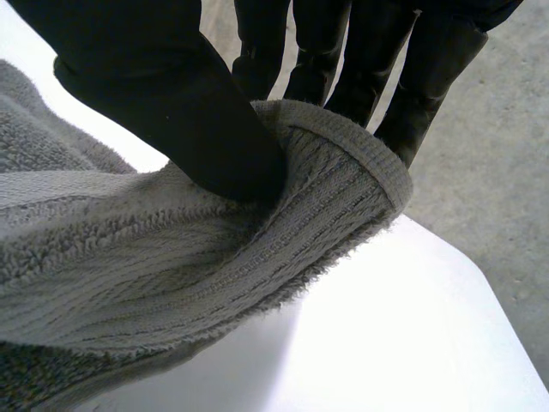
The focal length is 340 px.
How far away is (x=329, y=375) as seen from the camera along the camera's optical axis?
21.3 centimetres

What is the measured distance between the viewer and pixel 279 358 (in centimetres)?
20.3

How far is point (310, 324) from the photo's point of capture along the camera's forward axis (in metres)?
0.24

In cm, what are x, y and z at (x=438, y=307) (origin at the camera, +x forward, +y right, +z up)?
(36.9, 18.4, -11.5)

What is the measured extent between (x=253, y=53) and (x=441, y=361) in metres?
0.29

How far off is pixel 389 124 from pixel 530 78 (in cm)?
54.6

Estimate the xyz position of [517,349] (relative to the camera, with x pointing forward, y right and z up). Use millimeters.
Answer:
(397, 292, -174)

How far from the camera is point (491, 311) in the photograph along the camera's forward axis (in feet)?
1.47

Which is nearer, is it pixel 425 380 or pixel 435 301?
pixel 425 380

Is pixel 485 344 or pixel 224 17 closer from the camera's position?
pixel 485 344

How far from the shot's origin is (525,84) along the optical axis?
513 millimetres

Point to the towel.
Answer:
[215,258]

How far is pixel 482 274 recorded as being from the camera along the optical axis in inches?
22.43

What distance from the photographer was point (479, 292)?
48.7 cm

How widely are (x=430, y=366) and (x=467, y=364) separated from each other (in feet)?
0.21

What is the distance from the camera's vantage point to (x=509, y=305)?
627 millimetres

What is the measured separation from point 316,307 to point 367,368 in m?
0.05

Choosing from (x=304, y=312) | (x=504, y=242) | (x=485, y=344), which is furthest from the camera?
(x=504, y=242)
